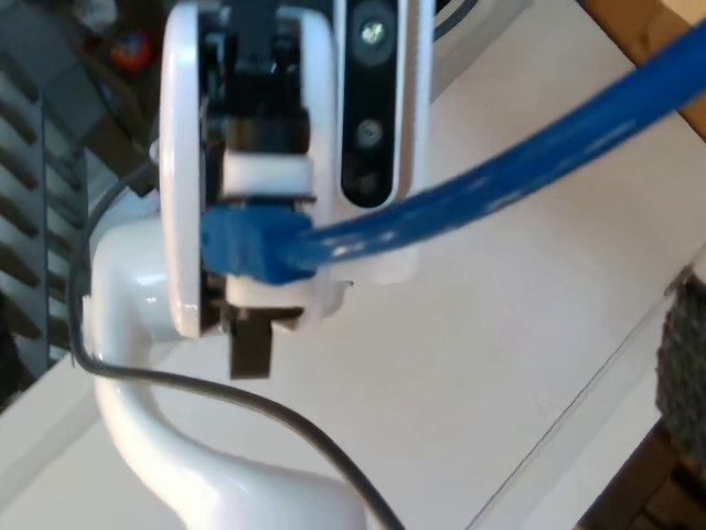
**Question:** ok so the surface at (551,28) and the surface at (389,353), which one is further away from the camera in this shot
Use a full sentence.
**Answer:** Between the surface at (551,28) and the surface at (389,353), the more distant from the lens is the surface at (551,28).

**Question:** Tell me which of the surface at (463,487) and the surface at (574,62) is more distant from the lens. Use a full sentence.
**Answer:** Of the surface at (463,487) and the surface at (574,62), the more remote from the camera is the surface at (574,62).

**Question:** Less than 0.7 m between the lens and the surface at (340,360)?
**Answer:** No

